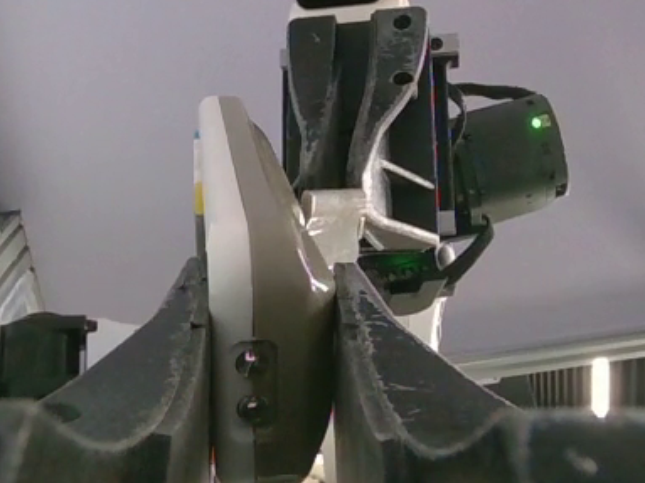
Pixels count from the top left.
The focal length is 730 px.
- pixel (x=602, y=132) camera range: 92.1cm
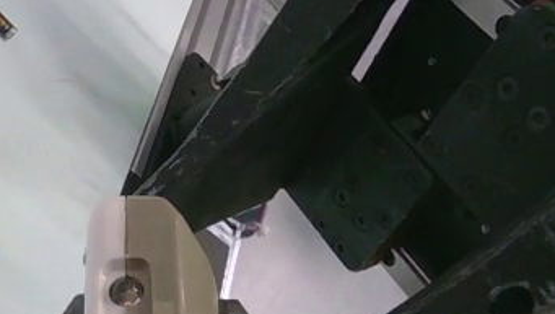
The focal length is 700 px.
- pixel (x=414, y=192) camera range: 20.2cm
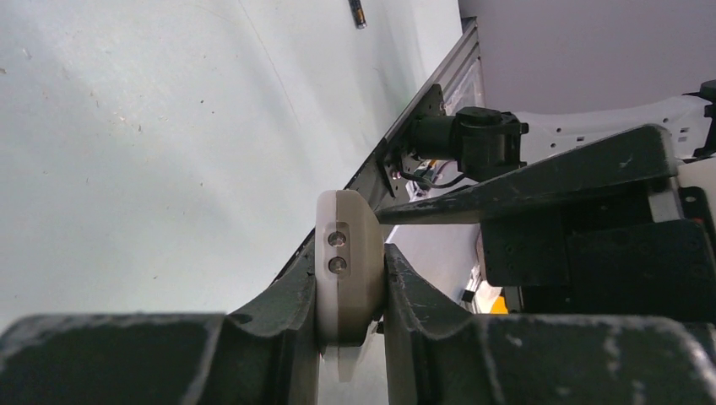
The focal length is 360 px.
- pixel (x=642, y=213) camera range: 15.4cm
